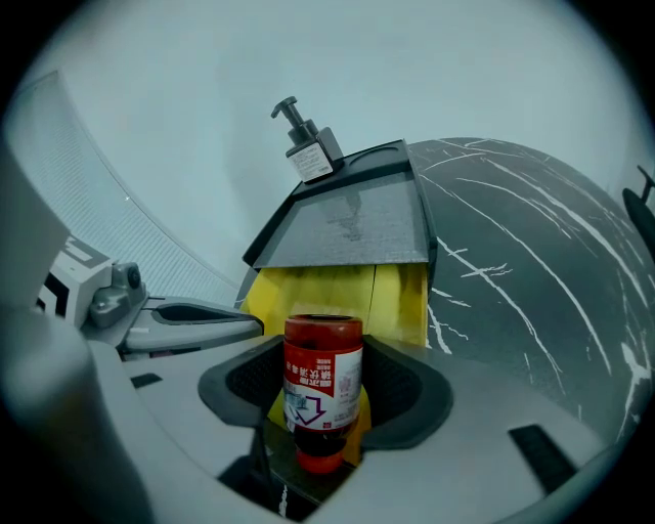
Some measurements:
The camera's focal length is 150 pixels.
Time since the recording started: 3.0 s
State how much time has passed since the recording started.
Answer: 3.0 s
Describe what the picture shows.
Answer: A wrist or gripper camera looks over a dark table with white veins, where there is a labelled container between the gripper's jaws, a yellow item, a dark tray and a pump dispenser.
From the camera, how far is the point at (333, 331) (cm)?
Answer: 7.1
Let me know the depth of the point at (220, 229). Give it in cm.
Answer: 65.0
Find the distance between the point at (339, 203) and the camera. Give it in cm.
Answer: 19.1
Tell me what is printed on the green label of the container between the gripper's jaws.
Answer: The label isn't green; it is red and white, with printed characters and a purple arrow.
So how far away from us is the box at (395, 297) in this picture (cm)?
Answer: 14.1
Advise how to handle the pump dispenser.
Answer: Grip it by its body and keep it upright, without pressing the pump head.
